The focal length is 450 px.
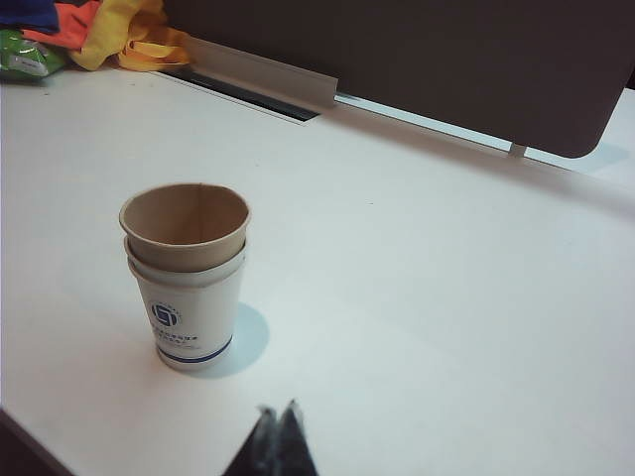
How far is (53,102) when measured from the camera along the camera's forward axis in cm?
70.7

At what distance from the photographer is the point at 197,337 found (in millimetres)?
301

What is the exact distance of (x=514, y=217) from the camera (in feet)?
1.833

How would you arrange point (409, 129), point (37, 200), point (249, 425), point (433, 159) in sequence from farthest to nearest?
point (409, 129) → point (433, 159) → point (37, 200) → point (249, 425)

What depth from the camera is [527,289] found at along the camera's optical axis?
0.443 m

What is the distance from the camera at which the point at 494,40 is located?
65.8 centimetres

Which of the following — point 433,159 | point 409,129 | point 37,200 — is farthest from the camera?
point 409,129

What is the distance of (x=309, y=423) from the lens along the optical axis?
299 mm

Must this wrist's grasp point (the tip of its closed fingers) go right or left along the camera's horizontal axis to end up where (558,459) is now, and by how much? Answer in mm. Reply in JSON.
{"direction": "right", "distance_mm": 163}

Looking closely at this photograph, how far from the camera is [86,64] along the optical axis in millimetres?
833

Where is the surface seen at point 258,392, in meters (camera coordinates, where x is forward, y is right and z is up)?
(0.315, -0.045, -0.108)

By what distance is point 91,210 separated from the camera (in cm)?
47.6

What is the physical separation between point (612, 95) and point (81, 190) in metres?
0.686

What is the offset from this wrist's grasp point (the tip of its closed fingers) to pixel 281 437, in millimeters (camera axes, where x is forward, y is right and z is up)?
(193, -18, -91)

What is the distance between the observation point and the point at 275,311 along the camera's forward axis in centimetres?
38.1

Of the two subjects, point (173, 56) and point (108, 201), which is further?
point (173, 56)

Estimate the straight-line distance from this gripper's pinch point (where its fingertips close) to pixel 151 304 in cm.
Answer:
21.8

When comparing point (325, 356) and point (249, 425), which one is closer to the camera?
point (249, 425)

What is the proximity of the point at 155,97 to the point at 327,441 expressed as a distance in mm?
671

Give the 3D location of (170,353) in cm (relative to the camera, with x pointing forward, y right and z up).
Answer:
(31.4, -10.6, -8.1)

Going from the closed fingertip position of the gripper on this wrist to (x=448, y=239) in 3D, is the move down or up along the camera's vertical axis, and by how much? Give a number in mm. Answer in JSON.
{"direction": "up", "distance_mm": 34}

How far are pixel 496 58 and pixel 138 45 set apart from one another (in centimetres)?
65.8

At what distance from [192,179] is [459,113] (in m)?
0.442

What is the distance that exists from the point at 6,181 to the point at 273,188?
296 mm

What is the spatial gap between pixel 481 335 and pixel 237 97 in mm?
618

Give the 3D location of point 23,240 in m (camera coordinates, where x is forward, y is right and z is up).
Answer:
(0.423, -0.280, -0.004)

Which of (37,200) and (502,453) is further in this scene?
(37,200)
